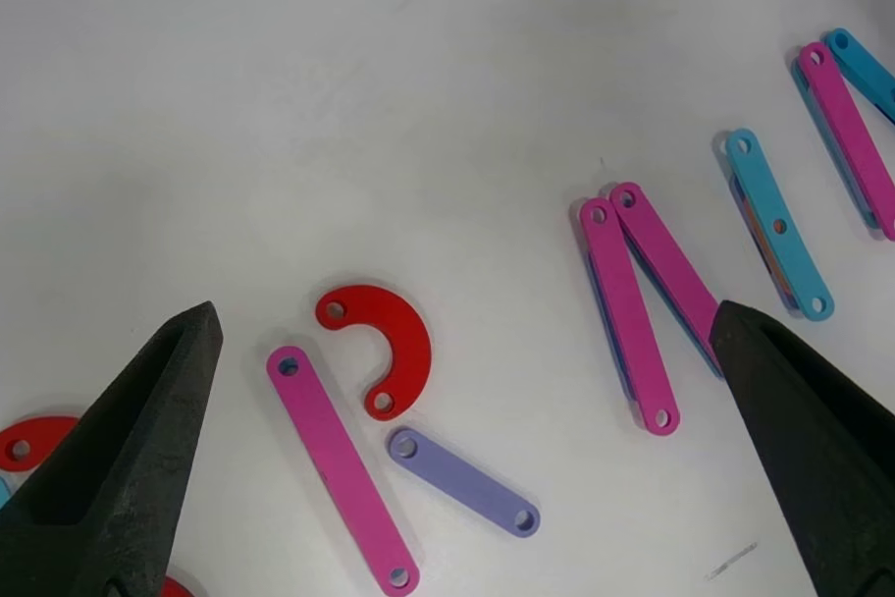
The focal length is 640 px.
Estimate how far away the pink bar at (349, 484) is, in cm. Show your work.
Real span ~ 13.2 cm
Edge pixels: (278, 348), (406, 594)
Apparent span = sqrt((406 - 278)**2 + (594 - 348)**2) = 277 px
Depth = focal length * real span / apparent span = 640 * 13.2 / 277 = 30.5 cm
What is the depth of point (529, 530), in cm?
32.1
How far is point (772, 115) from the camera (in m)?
0.375
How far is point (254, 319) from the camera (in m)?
0.303
